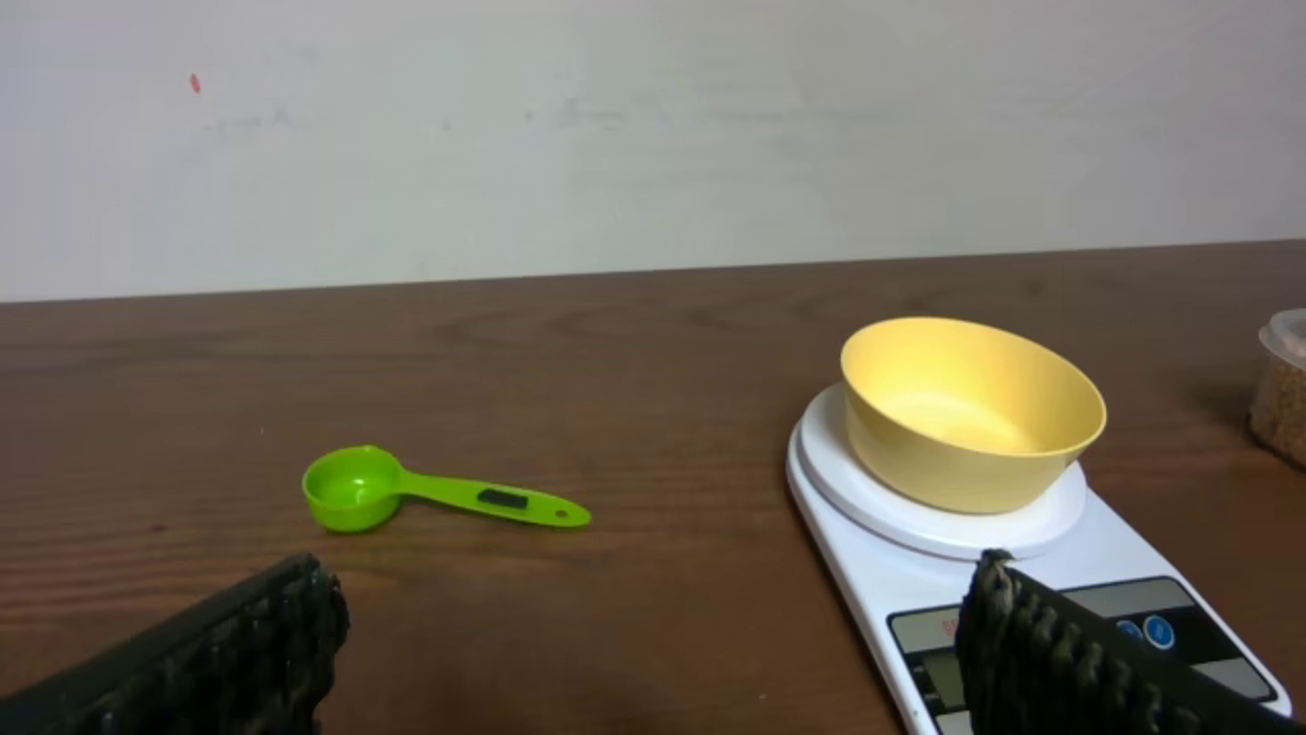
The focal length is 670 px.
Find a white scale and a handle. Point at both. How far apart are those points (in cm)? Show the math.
White scale: at (900, 548), depth ≈ 29.7 cm
Handle: at (492, 499), depth ≈ 33.2 cm
Gap across the image ≈ 19.3 cm
Depth gap = 33.2 - 29.7 = 3.5 cm
Total distance = √(gap across the image² + depth gap²) = √(19.3² + 3.5²) = 19.6 cm
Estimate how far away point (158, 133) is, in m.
0.497
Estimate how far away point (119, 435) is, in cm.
38.5
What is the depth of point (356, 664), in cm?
26.4
